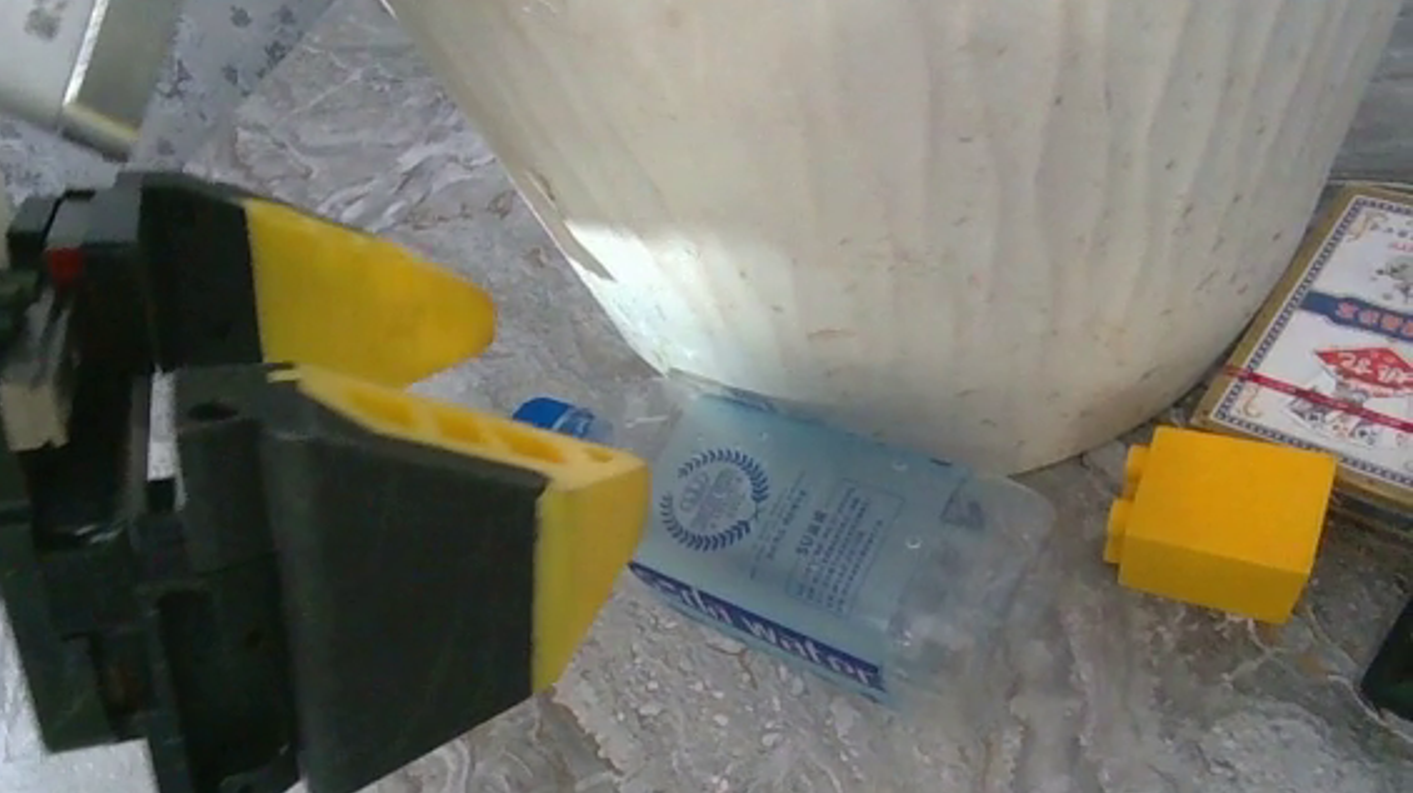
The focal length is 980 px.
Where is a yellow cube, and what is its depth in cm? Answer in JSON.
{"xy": [1216, 524], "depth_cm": 22.7}
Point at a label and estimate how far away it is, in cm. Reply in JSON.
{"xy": [794, 529], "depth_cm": 23.7}
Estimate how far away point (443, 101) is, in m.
0.48
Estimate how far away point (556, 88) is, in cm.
18.1
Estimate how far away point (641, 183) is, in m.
0.20
